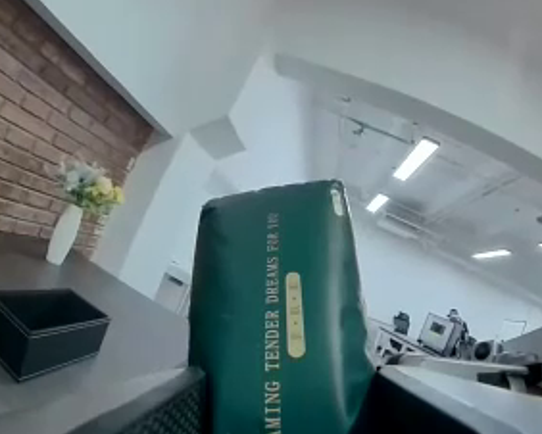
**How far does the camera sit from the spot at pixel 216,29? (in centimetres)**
That's 132.0 cm.

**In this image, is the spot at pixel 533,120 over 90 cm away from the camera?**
yep

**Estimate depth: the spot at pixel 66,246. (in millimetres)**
It's roughly 894 mm from the lens.

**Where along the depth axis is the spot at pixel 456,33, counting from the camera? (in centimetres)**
The camera is 145.0 cm from the spot at pixel 456,33.

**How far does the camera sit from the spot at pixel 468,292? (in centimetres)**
It's 520.0 cm away.

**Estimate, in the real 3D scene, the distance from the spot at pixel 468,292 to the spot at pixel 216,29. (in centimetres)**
I get 637.0 cm.

